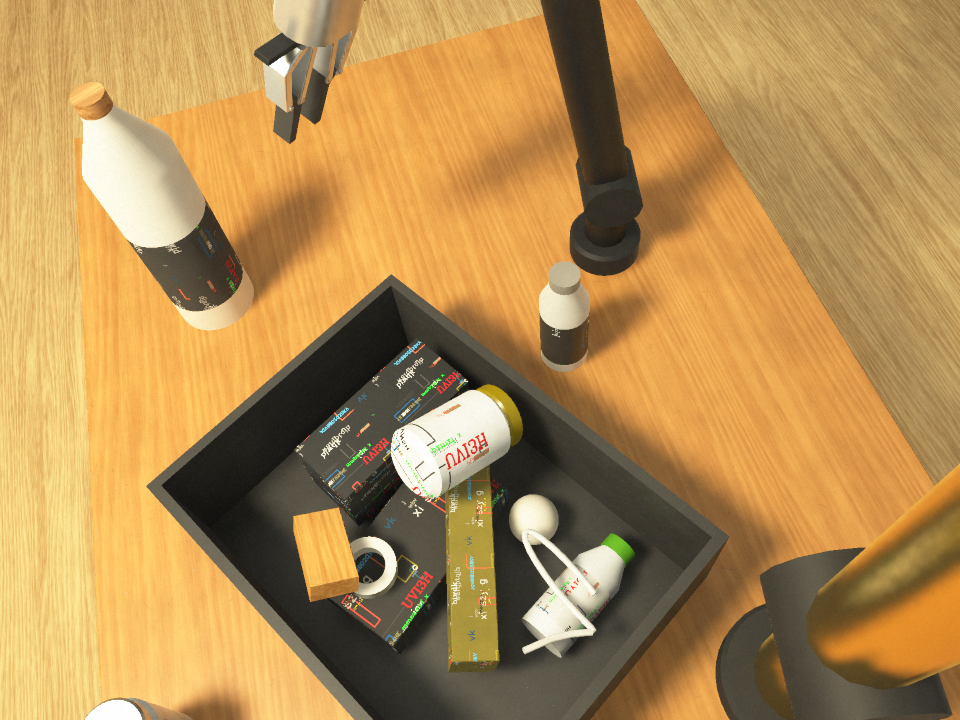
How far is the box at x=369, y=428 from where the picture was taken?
76.8 cm
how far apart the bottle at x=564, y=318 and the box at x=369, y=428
21.4 cm
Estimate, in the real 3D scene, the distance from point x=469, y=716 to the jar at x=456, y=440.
24.7 cm
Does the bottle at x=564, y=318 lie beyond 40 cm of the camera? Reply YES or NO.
YES
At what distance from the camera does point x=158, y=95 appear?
214.2 cm
